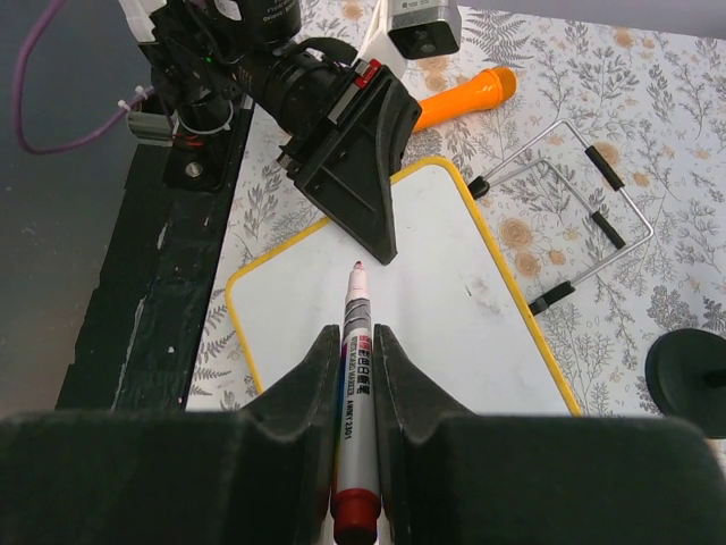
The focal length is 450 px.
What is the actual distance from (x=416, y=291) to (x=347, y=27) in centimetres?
49.6

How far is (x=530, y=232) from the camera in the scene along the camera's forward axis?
1.735 ft

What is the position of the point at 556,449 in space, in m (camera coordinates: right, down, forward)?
(0.014, 0.013, 0.033)

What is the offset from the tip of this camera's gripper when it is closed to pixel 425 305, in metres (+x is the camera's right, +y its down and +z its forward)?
(0.043, 0.000, 0.148)

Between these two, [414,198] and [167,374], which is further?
[167,374]

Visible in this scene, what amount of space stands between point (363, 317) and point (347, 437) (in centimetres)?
6.3

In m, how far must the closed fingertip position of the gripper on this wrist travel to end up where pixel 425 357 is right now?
0.15

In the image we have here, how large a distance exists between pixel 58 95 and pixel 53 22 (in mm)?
130

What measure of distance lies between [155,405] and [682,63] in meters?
0.83

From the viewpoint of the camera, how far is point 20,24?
0.59m

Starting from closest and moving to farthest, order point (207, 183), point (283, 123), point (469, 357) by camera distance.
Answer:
point (469, 357)
point (283, 123)
point (207, 183)

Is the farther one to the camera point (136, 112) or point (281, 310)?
point (136, 112)

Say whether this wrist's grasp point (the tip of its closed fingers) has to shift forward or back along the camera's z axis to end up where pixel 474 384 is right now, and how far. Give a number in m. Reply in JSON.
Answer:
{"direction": "forward", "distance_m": 0.132}

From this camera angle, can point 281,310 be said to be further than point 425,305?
Yes

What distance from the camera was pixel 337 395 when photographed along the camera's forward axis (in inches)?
4.20

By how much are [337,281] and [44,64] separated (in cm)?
54.9

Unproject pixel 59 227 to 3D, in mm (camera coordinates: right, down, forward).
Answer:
(-341, -56, 495)

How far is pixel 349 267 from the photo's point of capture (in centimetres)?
31.8

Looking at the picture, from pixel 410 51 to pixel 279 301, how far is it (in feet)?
0.66

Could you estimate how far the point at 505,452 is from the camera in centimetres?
3.2

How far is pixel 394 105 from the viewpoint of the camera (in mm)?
295

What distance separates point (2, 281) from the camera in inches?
18.46

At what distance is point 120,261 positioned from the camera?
0.48 metres

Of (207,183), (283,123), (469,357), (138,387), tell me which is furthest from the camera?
(207,183)

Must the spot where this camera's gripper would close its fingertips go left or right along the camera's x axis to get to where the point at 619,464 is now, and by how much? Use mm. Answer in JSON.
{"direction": "right", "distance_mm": 20}

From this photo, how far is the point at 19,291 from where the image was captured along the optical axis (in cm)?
46.6

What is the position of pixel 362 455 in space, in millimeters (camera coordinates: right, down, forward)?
(0, 37, 92)
